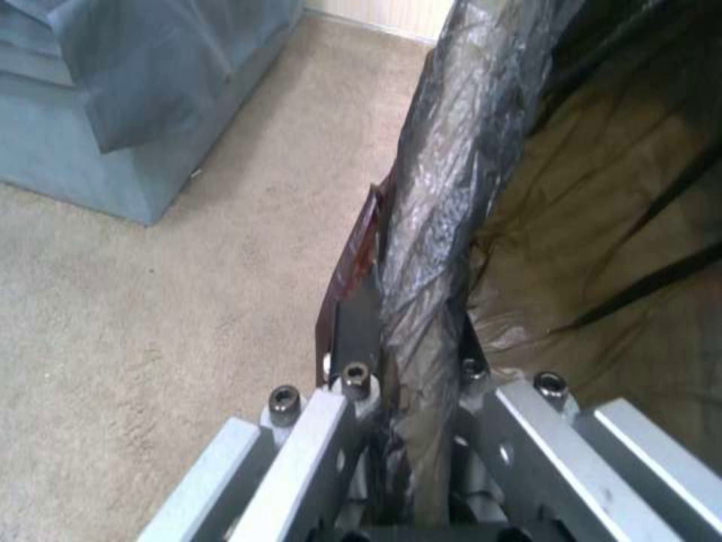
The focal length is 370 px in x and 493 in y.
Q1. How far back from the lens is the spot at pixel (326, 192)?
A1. I'd say 61.0 cm.

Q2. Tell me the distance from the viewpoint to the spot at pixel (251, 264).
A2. Roughly 51.2 cm.

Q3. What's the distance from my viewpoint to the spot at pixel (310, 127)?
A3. The depth is 70.2 cm.

